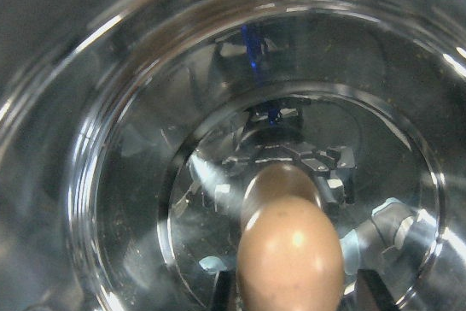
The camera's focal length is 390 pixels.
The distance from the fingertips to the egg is 3.7 cm.
